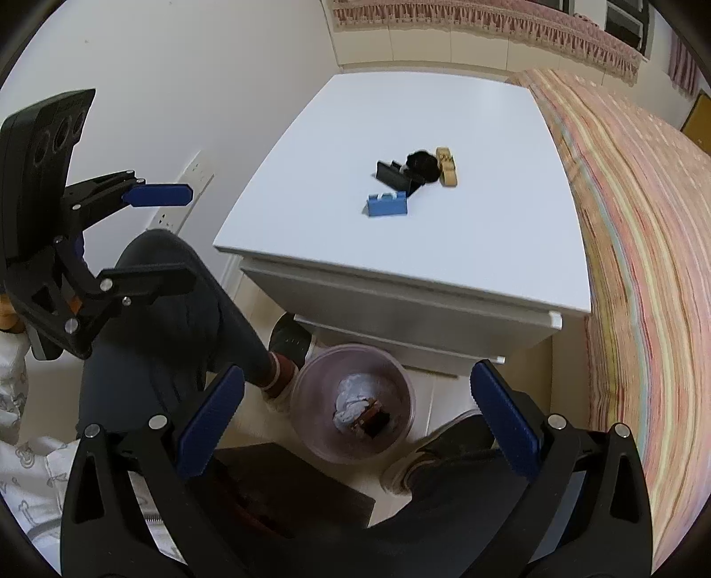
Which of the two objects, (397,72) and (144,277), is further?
(397,72)

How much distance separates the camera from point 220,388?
0.081m

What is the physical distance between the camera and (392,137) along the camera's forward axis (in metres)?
0.269

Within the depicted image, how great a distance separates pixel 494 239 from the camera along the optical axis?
7.61 inches

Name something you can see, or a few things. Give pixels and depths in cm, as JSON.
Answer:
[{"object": "tan wooden block", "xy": [447, 173], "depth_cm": 22.1}, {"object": "white counter", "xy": [444, 249], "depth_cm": 19.8}]

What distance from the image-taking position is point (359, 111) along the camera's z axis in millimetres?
307

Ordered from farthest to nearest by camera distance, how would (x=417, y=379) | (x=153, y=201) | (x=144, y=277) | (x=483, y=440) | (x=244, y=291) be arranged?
(x=244, y=291) > (x=417, y=379) > (x=483, y=440) > (x=153, y=201) > (x=144, y=277)

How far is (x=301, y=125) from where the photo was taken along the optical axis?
31.8 centimetres

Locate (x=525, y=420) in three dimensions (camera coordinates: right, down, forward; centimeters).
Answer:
(5.2, 4.0, 6.4)

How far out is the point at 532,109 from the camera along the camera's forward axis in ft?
0.864

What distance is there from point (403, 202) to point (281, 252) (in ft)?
0.360

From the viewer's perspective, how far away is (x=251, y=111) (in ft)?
2.368

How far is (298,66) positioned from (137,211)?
0.962 m

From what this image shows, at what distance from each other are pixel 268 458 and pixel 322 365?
0.229 m

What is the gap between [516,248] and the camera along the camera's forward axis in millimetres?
186

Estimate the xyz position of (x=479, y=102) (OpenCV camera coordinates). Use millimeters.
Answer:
(169, -255, 282)

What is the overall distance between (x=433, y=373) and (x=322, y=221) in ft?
1.637

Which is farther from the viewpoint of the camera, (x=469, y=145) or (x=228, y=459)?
(x=228, y=459)
